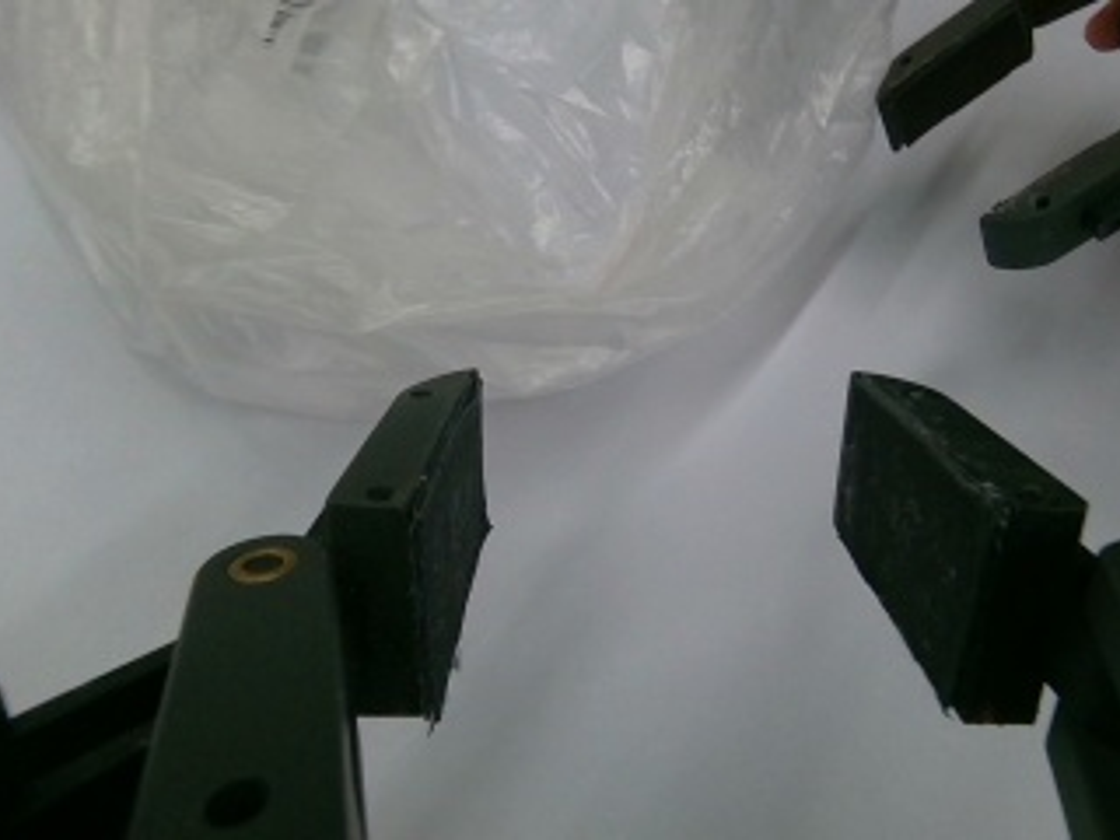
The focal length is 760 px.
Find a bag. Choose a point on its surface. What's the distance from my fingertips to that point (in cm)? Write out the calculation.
Where the fingertips would meet: pixel (655, 433), depth ≈ 11.2 cm
Bag: pixel (425, 180), depth ≈ 20.0 cm
Ahead = object depth − fingertip depth = 20.0 − 11.2 = 8.8 cm
Right of the fingertips ≈ -5.3 cm
Down from the fingertips ≈ -6.5 cm
Total distance = √(ahead² + right² + down²) = √(8.8² + (-5.3)² + (-6.5)²) = 12.2 cm
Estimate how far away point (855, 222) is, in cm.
22.6
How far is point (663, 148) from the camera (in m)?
0.216
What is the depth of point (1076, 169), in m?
0.165
